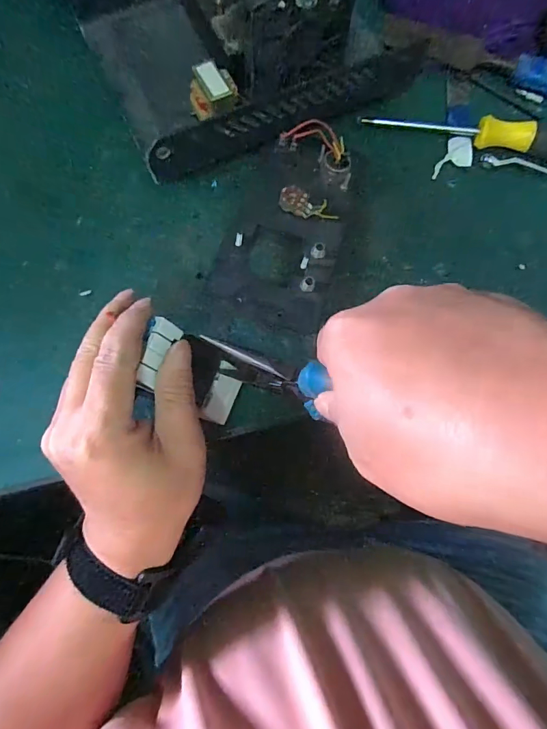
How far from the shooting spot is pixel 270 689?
22.7cm

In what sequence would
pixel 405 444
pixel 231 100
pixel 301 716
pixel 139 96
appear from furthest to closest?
pixel 139 96, pixel 231 100, pixel 301 716, pixel 405 444

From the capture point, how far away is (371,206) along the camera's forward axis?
32.7 centimetres

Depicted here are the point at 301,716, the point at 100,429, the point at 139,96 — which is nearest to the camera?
the point at 100,429

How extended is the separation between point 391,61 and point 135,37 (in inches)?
8.59

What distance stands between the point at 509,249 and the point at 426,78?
0.558ft

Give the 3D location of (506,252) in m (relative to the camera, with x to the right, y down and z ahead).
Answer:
(0.183, -0.088, 0.323)

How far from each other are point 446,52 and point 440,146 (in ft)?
0.31

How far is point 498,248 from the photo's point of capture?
1.066ft

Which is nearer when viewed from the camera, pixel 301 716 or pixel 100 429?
pixel 100 429

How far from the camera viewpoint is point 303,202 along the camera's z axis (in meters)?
0.31

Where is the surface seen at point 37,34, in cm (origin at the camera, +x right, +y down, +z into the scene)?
(-20.4, -28.6, 35.6)

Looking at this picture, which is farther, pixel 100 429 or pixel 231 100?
pixel 231 100

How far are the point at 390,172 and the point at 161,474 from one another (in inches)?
11.53

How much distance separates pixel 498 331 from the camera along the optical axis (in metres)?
0.12

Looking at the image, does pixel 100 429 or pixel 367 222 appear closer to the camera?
pixel 100 429

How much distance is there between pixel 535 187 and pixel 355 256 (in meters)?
0.17

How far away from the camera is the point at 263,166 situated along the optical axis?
0.32 metres

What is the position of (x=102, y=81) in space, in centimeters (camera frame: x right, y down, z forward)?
(-14.6, -24.1, 35.0)

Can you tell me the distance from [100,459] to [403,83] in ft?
1.24

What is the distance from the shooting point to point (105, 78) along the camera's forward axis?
0.35m

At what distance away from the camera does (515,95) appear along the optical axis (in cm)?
35.9

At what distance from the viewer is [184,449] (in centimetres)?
20.7
